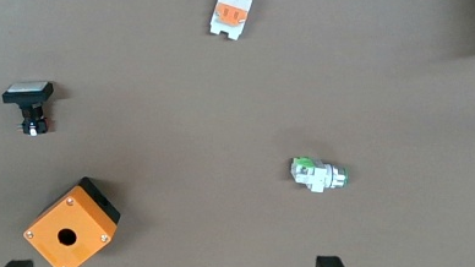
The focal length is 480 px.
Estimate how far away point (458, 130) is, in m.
0.581
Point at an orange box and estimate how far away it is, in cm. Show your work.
Pixel: (77, 225)
Endpoints: (43, 256), (107, 200)
Apparent span = √((107 − 43)² + (256 − 200)²) = 85 px
Real span ≈ 9.7 cm
Distance from the camera = focal length × real span / apparent span = 480 × 9.7 / 85 = 54.8 cm
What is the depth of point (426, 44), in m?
0.561
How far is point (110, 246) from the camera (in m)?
0.615
